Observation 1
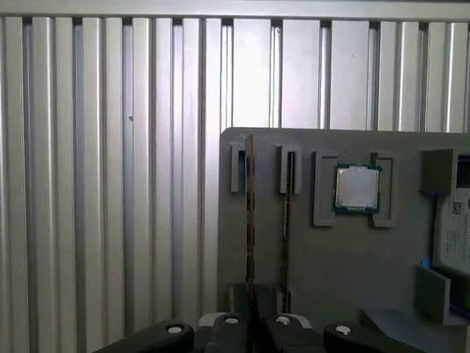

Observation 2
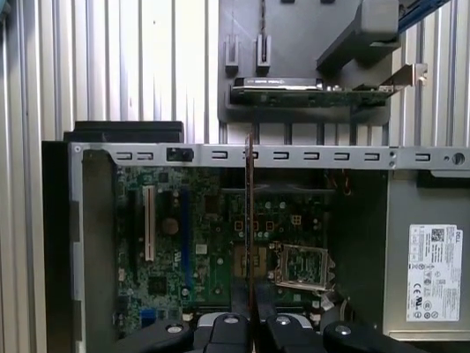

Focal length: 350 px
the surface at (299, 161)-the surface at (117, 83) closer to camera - The surface at (299, 161)
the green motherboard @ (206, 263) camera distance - 40.8 cm
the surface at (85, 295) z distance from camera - 26.2 cm
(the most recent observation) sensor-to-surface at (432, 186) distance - 26.4 cm
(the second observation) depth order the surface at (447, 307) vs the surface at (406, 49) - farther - The surface at (406, 49)
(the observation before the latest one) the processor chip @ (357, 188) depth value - 26.9 cm
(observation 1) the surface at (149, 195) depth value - 28.0 cm
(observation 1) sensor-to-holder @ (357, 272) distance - 28.2 cm
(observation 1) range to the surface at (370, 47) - 28.8 cm
